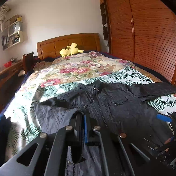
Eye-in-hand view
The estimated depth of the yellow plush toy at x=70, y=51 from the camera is one hundred fifty-two centimetres.
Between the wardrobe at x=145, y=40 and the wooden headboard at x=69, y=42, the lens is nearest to the wardrobe.
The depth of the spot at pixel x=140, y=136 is twenty-two centimetres.
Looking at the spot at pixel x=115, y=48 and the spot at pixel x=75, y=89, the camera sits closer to the spot at pixel x=75, y=89.
